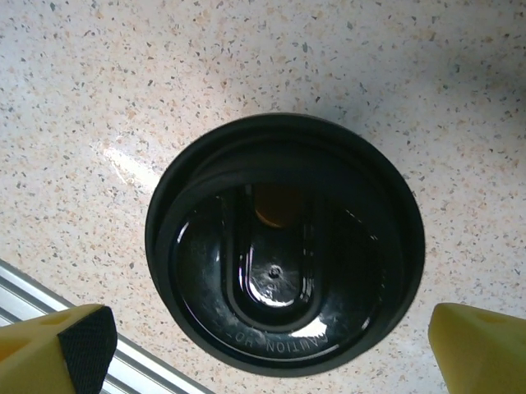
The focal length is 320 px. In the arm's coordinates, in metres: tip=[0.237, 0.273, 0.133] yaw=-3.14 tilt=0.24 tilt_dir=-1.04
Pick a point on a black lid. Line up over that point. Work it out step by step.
Black lid: pixel (283, 279)
Spot straight below the gripper: (269, 318)
Offset right in the image ≈ 0.004 m
Offset up in the image ≈ 0.012 m
Image right, in the arm's axes = (cos(yaw), sin(yaw)) = (cos(-3.14), sin(-3.14)) = (-1.000, -0.002)
Image up, in the arm's axes = (-sin(yaw), cos(yaw)) = (0.002, -1.000)
Move = offset right × image right + offset up × image up = 0.004 × (-1.000, -0.002) + 0.012 × (0.002, -1.000) = (-0.004, -0.012) m
New position = tip + move = (0.237, 0.273) + (-0.004, -0.012) = (0.233, 0.261) m
Length of the move = √((-0.004)² + (-0.012)²) = 0.013 m
Already lined up (within 0.02 m)? 0.013 < 0.02, so yes
